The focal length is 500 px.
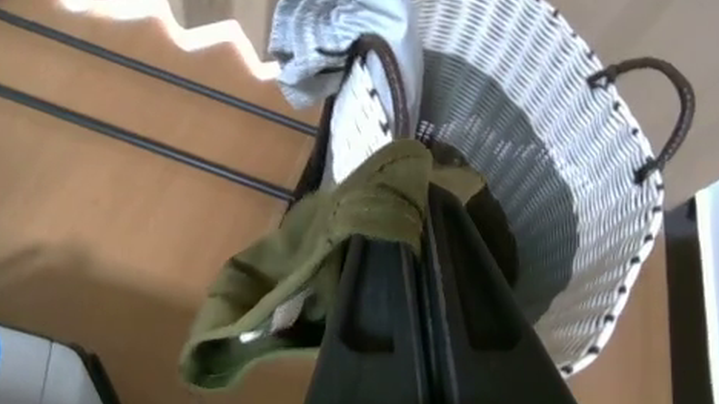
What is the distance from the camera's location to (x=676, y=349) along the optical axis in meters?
0.916

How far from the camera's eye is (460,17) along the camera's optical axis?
696 mm

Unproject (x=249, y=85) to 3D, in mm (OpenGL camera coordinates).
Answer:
(-208, 222, -966)

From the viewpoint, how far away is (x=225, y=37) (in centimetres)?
100.9

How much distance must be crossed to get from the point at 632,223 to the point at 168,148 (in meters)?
0.719

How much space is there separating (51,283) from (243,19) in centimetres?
57.2

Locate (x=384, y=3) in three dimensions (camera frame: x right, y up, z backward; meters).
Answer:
(0.022, 0.169, -0.431)

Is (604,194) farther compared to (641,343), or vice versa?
(641,343)

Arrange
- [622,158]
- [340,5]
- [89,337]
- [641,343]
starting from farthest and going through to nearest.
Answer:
[641,343], [89,337], [622,158], [340,5]

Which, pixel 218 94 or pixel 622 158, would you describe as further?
pixel 218 94

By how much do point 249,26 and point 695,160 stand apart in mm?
938

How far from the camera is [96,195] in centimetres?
81.9

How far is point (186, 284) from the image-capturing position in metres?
0.781

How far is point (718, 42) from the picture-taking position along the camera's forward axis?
2.742ft

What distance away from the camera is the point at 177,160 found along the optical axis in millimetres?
867

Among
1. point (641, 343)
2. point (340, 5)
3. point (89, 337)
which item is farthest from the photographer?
point (641, 343)

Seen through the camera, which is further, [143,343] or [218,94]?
[218,94]

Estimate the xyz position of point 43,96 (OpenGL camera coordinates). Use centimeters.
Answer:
(-54.6, 18.3, -88.0)

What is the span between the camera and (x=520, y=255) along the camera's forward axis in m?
0.763

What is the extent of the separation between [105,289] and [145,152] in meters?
0.243

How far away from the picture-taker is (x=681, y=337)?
92.0cm

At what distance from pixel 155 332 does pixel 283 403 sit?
21.7cm

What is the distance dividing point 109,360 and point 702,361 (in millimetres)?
984
